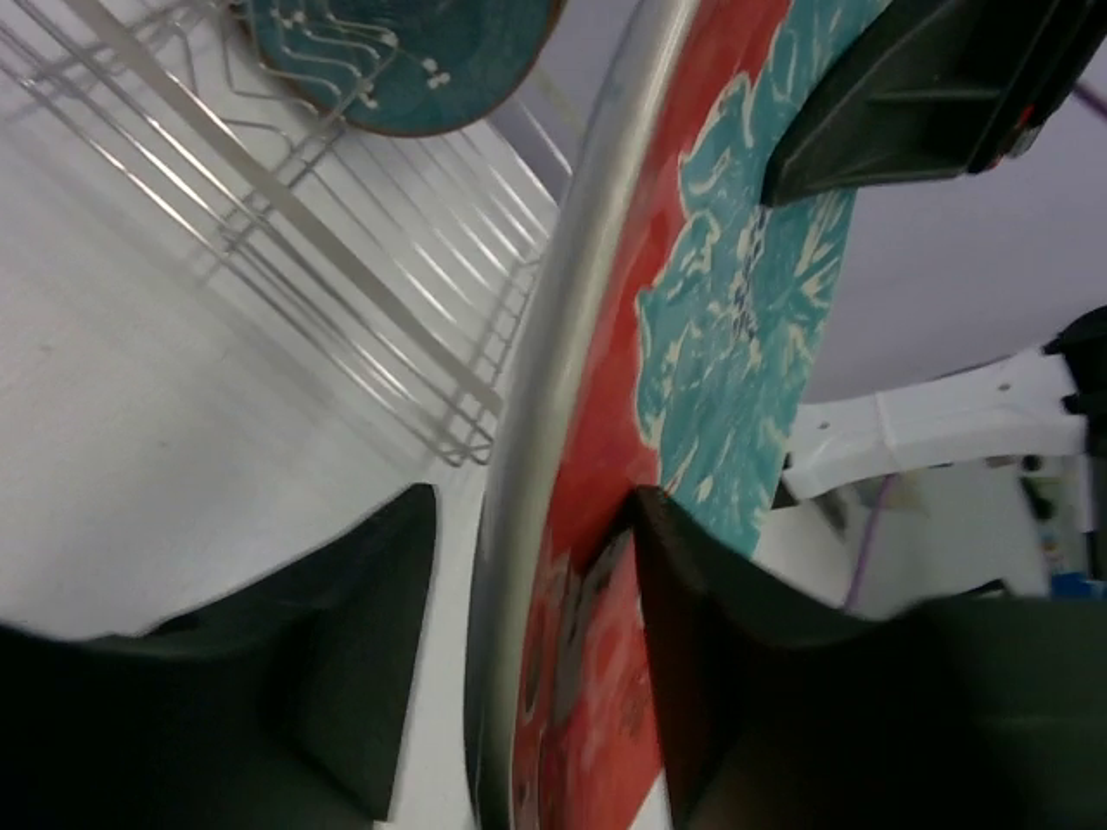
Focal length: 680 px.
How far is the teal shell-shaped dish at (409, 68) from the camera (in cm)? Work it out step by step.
True size ~ 17.0 cm
Opposite edges: (268, 68), (530, 68)
Size in pixels = 530 - 268 = 262 px
Depth = focal length * true size / size in pixels = 680 * 17.0 / 262 = 44.1 cm
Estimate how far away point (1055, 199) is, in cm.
62.0
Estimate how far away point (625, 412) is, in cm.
12.6
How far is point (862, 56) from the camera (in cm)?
16.3
